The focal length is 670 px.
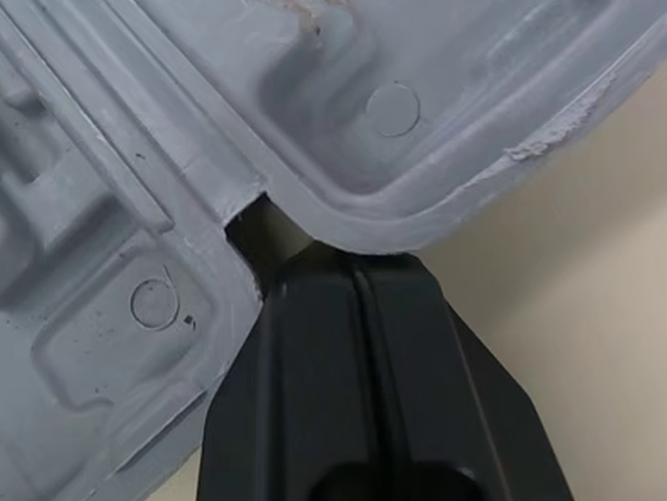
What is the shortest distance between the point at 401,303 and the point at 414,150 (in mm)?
26

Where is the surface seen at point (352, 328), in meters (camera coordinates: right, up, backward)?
(0.002, -0.008, -0.072)

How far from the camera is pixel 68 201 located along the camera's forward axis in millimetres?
97

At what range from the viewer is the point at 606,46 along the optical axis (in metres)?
0.085

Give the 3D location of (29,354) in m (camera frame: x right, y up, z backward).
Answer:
(-0.048, -0.016, -0.103)

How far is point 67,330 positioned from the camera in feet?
0.335

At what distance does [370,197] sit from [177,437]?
0.043m

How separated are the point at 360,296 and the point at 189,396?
3.2 cm

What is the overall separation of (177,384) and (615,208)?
6.7 centimetres

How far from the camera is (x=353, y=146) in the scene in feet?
0.304

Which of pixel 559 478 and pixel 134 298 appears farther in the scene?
pixel 134 298

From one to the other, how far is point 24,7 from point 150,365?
5.7cm

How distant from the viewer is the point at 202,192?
0.284 ft

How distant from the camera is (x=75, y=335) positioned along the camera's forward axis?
10.2 cm

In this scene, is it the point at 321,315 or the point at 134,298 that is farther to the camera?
the point at 134,298

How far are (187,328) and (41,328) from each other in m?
0.025

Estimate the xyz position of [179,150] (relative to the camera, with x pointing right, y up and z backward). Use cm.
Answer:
(-2.1, 1.3, -8.8)

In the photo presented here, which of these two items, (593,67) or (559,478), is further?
(593,67)

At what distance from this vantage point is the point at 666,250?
0.099 m

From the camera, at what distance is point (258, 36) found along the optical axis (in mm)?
89

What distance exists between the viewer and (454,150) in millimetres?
86
